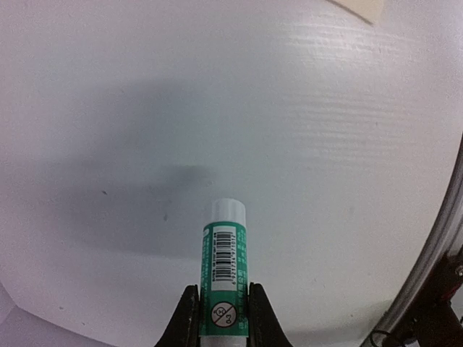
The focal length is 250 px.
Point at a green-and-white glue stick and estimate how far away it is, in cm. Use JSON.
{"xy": [224, 269], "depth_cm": 8.7}
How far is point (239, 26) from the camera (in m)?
0.146
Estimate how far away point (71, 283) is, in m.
0.282
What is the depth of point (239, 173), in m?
0.189
